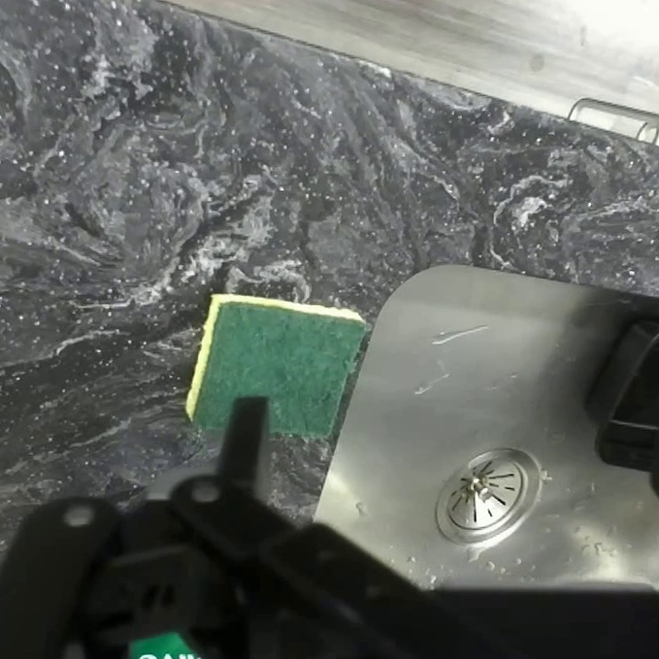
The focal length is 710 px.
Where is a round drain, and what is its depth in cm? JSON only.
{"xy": [488, 494], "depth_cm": 71.7}
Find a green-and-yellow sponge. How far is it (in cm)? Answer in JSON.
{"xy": [281, 346], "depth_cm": 36.5}
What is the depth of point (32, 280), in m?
0.323
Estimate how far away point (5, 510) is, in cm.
37.3
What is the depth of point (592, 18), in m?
1.368
